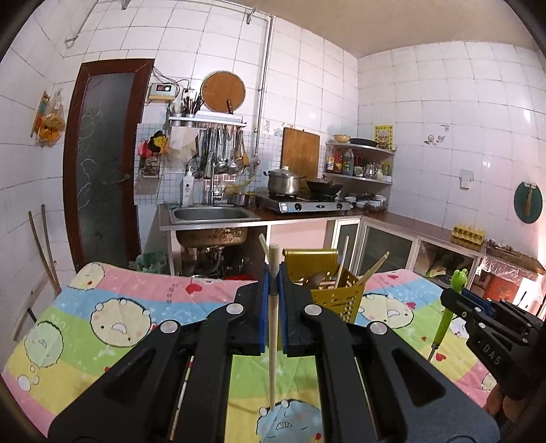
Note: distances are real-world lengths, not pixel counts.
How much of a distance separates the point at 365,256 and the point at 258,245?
974mm

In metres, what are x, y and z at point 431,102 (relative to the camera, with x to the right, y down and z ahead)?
(1.558, -1.126, 1.401)

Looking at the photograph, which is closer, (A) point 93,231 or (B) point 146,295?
(B) point 146,295

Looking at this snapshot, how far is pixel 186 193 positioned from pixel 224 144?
45.6 cm

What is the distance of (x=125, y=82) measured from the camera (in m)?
1.020

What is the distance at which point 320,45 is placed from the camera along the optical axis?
173.4 centimetres

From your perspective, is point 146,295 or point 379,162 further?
point 379,162

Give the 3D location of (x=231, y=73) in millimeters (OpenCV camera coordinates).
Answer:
(-335, -1159, 1388)

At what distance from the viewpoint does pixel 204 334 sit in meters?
0.061

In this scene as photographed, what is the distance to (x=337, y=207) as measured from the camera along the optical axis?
1608 millimetres

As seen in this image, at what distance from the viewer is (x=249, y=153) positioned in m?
1.631

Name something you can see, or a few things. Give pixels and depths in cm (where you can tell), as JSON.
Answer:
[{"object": "pale wooden chopstick", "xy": [272, 334]}, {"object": "holder", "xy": [336, 300], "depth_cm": 31.0}, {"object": "dark door", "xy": [99, 164], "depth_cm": 109.4}, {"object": "fork", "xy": [442, 327]}, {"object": "pot", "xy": [285, 181], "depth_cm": 144.5}, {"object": "sink", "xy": [212, 215]}]

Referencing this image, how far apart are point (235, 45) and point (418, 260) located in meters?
2.280

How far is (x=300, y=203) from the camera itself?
4.641 feet

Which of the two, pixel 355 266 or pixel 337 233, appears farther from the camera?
pixel 355 266

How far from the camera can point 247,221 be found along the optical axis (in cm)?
116.0

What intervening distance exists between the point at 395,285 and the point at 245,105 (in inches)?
63.82

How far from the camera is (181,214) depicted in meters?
1.207
